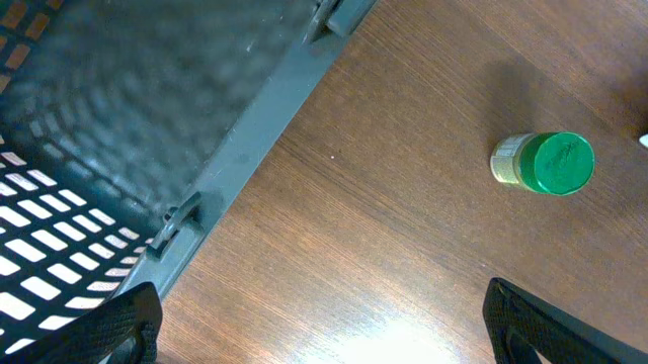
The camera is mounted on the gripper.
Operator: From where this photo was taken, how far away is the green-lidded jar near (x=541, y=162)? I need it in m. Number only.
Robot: 0.337
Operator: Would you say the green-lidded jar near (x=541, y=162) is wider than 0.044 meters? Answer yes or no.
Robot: yes
